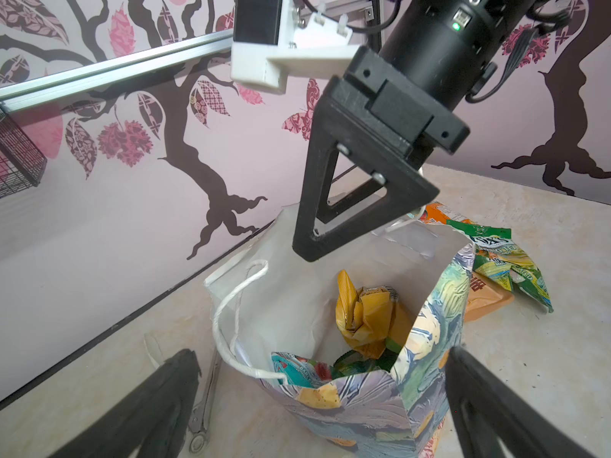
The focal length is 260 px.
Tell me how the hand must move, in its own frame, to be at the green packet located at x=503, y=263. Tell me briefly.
You'd move 11.4 inches right, 5.8 inches down and 10.1 inches forward.
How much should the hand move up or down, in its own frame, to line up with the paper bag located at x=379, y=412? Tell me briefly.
It's 4.1 inches down.
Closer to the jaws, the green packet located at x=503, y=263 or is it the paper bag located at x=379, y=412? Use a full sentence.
Of the green packet located at x=503, y=263 and the paper bag, the one the claw is nearest to is the paper bag.
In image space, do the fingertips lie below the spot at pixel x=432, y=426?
No.
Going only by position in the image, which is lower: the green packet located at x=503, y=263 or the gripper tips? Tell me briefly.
The gripper tips are lower in the image.
